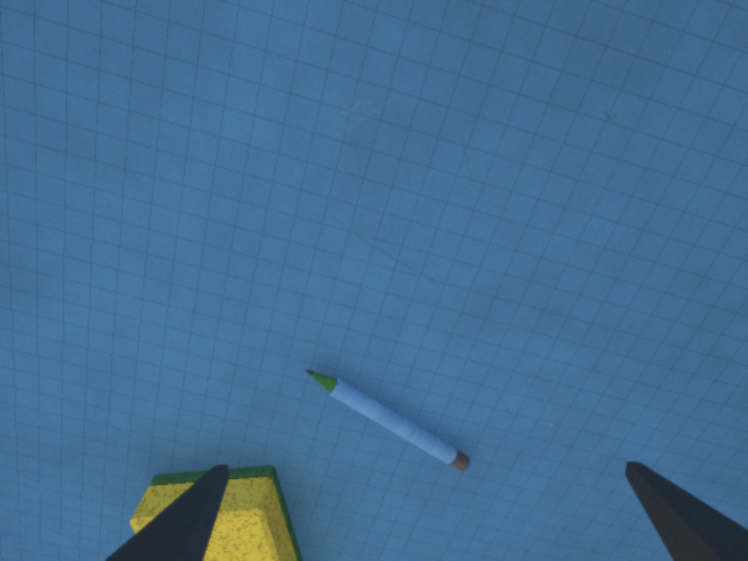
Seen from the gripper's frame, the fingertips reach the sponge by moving 0.071 m left, 0.073 m down and 0.061 m forward.
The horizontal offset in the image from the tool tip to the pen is 0.006 m left.
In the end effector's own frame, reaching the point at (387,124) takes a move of 0.010 m left, 0.089 m up and 0.065 m forward.
